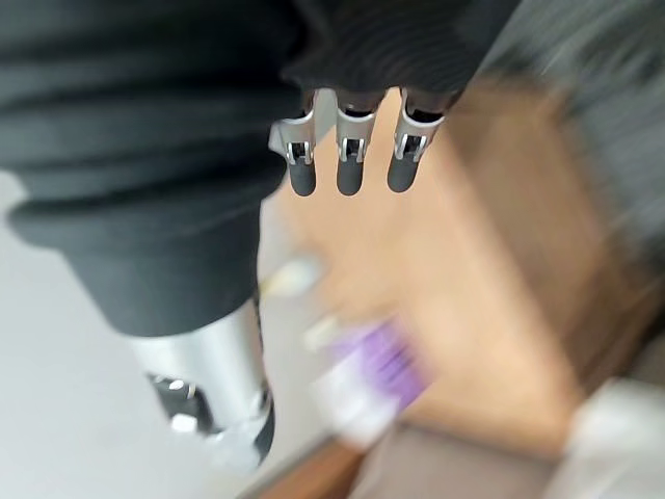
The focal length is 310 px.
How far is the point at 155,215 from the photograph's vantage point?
87 millimetres

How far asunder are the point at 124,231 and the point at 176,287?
1.08 inches

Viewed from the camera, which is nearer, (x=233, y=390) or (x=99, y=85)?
(x=99, y=85)

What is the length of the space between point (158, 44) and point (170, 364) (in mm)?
113

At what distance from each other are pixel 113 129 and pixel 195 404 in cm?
12.1

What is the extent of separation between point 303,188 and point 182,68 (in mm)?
92

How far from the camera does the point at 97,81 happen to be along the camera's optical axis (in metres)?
0.07

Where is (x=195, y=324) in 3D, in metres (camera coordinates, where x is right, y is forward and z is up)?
(-0.049, 0.121, -0.024)

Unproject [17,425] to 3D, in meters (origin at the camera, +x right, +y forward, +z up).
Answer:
(-0.540, 0.539, -0.288)

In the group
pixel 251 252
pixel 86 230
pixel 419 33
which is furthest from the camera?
pixel 251 252

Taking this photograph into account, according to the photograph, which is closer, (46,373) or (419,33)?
(419,33)

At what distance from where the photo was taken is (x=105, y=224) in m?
0.09

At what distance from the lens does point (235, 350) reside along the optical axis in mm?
135

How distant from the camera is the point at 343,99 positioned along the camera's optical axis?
0.368 ft

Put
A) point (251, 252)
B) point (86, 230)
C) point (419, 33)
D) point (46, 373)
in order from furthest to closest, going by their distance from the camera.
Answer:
point (46, 373), point (251, 252), point (86, 230), point (419, 33)

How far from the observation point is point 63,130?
0.229 ft

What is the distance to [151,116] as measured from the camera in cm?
7.1

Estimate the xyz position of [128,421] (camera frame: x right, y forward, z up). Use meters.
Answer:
(-0.392, 0.627, -0.320)

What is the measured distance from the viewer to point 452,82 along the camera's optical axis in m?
0.08

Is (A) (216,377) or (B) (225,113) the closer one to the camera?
(B) (225,113)

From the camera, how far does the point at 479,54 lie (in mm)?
70
